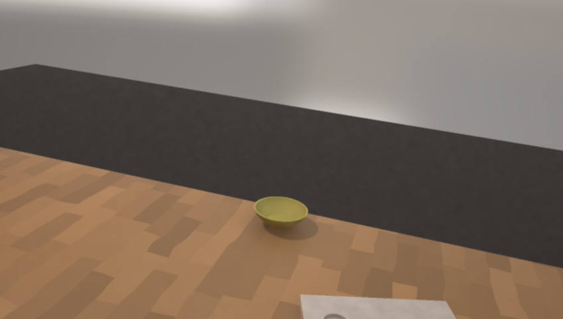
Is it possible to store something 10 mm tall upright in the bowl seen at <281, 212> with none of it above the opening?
Yes
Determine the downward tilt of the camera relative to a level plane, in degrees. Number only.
21
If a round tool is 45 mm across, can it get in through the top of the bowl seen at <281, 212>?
Yes
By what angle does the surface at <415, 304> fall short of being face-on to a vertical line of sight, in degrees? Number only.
0
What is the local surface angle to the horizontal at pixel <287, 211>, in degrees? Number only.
42
